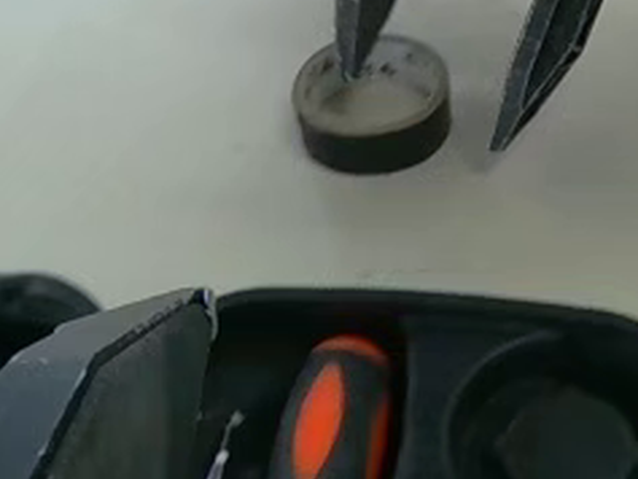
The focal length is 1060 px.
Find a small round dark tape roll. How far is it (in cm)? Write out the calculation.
Pixel: (380, 122)
Edges: (294, 104), (448, 104)
Apparent size = 448 - 294 = 154 px
True size: about 4.4 cm
Depth = focal length * true size / apparent size = 1060 * 4.4 / 154 = 30.3 cm
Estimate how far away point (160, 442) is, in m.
0.087
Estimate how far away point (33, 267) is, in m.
0.276
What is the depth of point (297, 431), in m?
0.230
